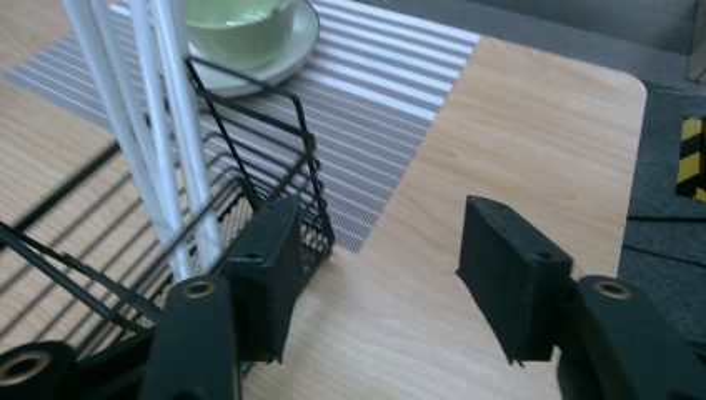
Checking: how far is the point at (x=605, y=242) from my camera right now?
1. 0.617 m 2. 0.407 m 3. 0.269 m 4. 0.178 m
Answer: 3.
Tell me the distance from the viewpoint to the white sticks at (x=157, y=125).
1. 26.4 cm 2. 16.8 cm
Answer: 2.
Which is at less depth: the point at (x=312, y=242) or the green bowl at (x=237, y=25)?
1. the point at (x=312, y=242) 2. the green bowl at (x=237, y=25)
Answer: 1.
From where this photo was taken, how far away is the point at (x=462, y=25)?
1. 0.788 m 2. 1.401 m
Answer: 2.
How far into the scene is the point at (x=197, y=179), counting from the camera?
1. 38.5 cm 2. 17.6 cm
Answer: 2.
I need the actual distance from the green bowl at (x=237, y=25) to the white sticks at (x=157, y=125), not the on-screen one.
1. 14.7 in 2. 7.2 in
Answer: 2.
